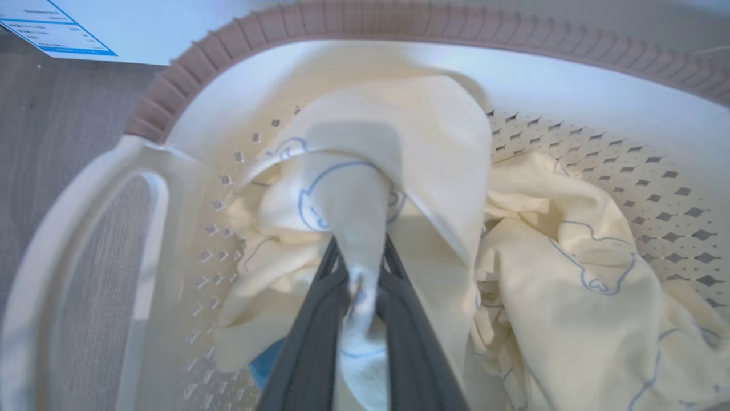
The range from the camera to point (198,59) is 10.5cm.
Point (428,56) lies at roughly 11.0cm from the camera.
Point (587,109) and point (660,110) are 2.8cm apart.
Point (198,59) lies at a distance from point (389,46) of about 7.4cm.
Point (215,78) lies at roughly 11.0cm from the camera.
